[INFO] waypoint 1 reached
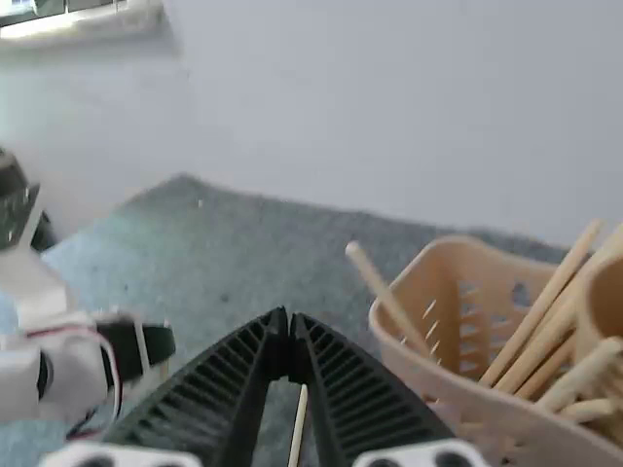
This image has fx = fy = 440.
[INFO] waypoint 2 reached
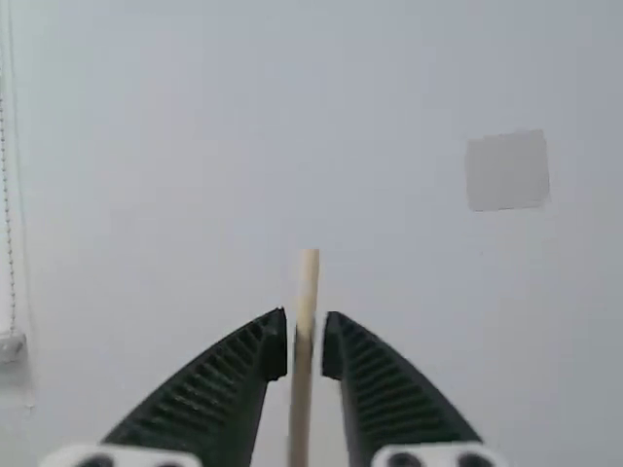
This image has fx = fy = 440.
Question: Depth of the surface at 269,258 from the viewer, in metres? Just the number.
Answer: 0.385

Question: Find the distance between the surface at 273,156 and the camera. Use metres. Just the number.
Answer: 0.383

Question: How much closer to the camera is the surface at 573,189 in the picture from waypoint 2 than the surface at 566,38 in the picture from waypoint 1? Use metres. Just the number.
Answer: 0.055

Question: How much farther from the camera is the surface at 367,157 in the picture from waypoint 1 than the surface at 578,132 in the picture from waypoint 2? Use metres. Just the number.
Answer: 0.233

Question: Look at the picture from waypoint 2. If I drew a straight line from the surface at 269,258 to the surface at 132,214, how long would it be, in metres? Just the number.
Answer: 0.154

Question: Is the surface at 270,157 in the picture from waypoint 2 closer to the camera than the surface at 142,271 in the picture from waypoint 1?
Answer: Yes

